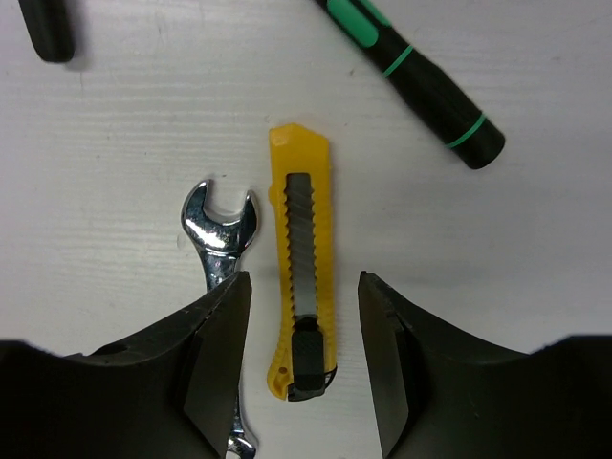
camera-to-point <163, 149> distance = 14.8 centimetres
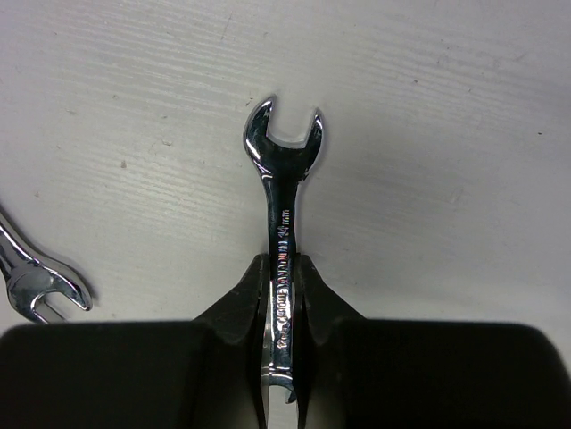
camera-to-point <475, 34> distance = 11.2 centimetres
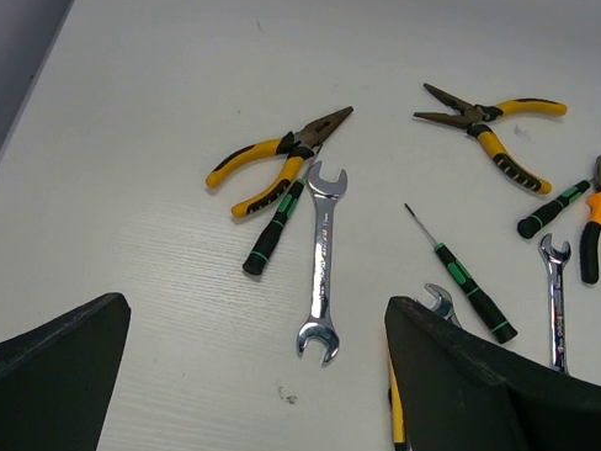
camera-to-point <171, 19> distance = 50.0 centimetres
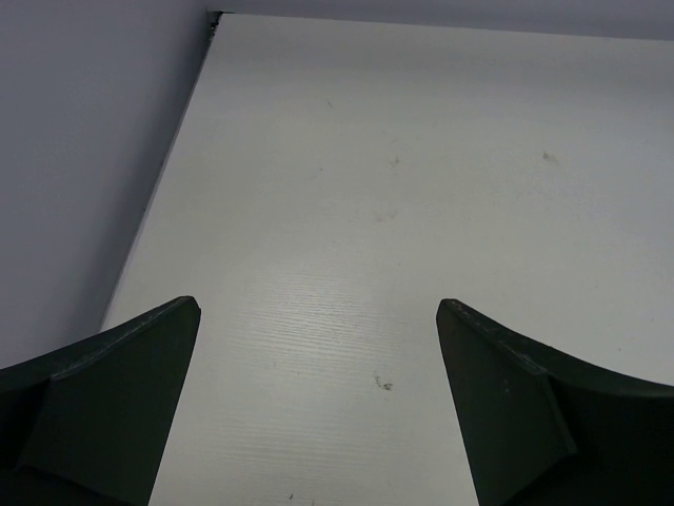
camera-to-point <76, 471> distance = 8.0 centimetres
